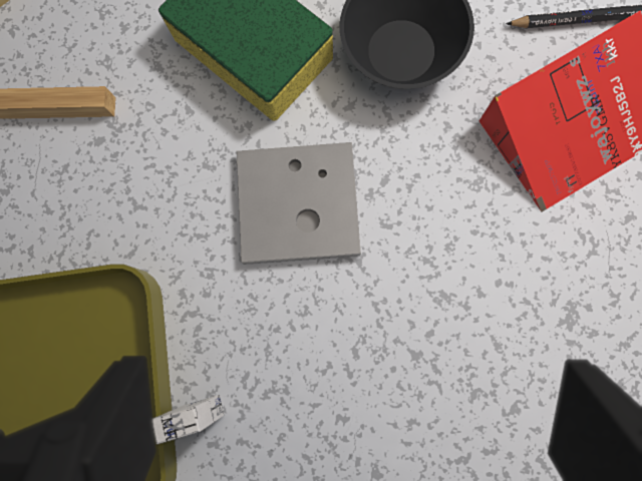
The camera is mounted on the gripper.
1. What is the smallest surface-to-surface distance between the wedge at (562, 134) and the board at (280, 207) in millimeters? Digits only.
86
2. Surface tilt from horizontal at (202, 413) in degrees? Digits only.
90
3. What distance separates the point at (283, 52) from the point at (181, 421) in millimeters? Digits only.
222
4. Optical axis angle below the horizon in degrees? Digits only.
80
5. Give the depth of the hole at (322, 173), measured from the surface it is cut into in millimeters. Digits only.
8
